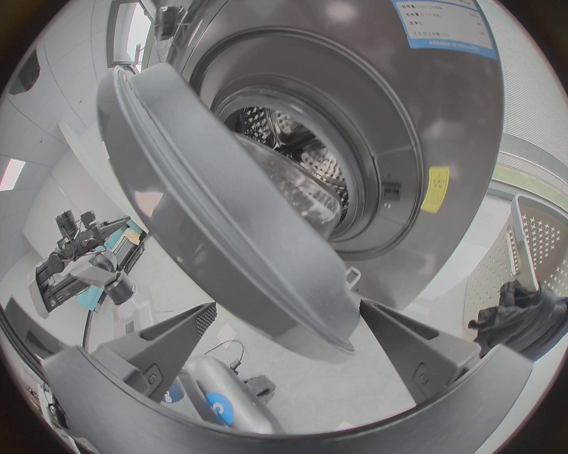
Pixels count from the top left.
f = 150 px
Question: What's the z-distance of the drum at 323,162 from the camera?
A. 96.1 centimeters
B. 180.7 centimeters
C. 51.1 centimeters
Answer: C

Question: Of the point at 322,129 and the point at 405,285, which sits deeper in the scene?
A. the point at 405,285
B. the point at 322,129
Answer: A

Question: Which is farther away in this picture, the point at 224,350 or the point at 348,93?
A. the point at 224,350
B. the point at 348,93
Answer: A

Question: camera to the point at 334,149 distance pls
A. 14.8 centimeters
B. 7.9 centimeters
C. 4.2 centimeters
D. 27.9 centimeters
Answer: A

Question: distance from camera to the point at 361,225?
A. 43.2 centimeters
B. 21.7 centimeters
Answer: B

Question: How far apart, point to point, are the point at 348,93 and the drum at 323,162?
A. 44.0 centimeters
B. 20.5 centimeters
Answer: A

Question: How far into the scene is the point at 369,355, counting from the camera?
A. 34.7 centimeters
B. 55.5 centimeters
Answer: A

